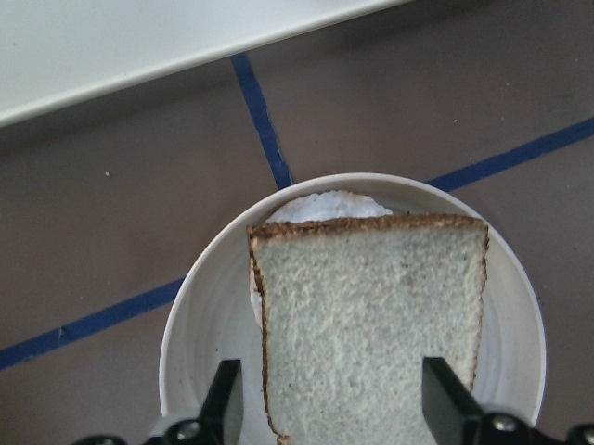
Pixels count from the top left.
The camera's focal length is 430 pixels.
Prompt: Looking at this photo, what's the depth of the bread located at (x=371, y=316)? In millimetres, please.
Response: 195 mm

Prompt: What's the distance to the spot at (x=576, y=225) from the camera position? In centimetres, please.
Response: 25.4 cm

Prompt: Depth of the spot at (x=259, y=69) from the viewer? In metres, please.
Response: 0.233 m

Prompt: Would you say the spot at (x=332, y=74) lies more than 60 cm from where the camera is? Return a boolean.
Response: false

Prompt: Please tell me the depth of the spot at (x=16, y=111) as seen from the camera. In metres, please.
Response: 0.216 m

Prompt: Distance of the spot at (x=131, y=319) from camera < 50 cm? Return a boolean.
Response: true

